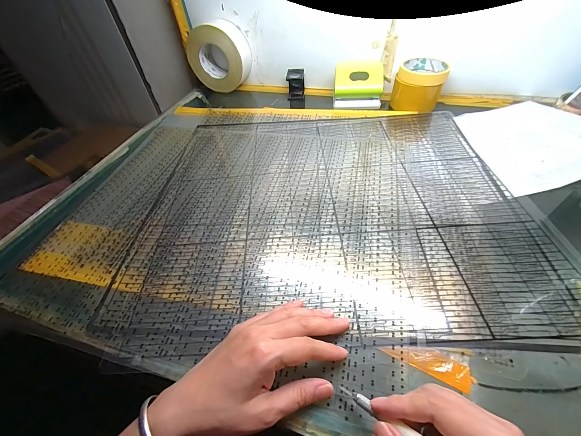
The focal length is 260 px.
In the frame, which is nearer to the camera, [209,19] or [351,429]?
[351,429]

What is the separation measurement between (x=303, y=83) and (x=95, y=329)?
0.624m

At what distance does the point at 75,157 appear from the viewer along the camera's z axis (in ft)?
3.166

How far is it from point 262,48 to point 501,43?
0.500 m

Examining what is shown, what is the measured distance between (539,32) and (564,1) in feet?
0.161

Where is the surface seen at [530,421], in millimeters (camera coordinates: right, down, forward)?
(310, 263, 337)

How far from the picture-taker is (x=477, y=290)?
10.83 inches

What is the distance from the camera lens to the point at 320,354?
0.217m

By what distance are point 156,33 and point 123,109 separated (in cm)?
41.3

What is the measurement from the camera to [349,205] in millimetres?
369

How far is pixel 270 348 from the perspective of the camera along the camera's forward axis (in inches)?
7.92

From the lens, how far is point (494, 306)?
263 mm

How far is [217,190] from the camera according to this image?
411 mm

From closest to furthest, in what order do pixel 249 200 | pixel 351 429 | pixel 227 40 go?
pixel 351 429, pixel 249 200, pixel 227 40

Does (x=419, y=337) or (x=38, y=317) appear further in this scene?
(x=38, y=317)

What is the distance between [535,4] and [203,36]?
668mm

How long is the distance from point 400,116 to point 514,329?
416 millimetres

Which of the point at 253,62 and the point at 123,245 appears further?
the point at 253,62

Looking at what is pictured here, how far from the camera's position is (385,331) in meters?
0.252

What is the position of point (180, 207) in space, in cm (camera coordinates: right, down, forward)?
(-16.8, -1.7, 39.1)

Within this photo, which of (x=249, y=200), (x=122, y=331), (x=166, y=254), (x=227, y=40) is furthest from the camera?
(x=227, y=40)

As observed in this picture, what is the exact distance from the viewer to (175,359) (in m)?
0.251

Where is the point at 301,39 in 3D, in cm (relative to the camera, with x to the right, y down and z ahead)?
(2.4, -40.2, 58.8)
